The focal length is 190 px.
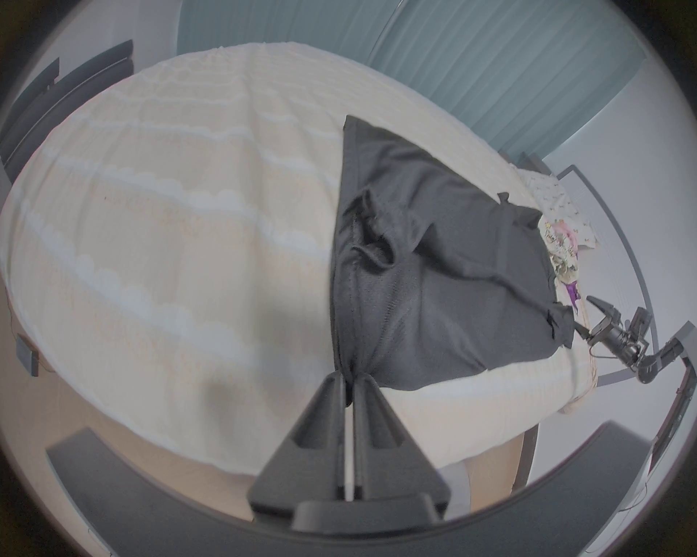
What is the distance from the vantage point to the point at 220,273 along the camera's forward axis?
9.2 cm

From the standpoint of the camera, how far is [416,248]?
0.154 m

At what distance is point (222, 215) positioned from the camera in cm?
10.4

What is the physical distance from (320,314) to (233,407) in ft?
0.222

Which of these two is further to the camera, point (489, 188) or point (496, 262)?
point (489, 188)

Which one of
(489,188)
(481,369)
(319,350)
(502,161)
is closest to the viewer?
(319,350)

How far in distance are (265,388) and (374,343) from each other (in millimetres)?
65

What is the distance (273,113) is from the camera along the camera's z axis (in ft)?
0.551

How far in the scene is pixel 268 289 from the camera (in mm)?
101

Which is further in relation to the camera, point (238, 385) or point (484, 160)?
point (484, 160)

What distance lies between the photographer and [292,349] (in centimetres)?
9.4

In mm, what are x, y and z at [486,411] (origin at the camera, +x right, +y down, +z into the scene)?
(130, 125, 128)

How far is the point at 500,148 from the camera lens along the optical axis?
115.5cm

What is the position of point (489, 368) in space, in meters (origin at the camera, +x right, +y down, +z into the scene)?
(0.133, 0.084, 0.141)

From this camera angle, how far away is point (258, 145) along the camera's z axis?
13.6 cm

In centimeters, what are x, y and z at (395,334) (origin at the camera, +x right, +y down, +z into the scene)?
(2.9, 3.5, 11.4)

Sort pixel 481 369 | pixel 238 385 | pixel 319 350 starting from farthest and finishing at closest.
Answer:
pixel 481 369 > pixel 319 350 > pixel 238 385

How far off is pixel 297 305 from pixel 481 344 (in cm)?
16.1

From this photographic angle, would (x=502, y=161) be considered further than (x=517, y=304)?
Yes

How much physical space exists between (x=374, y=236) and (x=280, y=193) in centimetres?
7.8

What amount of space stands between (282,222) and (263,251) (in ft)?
0.087

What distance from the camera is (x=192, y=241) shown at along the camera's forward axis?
0.299 ft

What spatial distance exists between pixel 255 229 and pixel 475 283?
204 millimetres
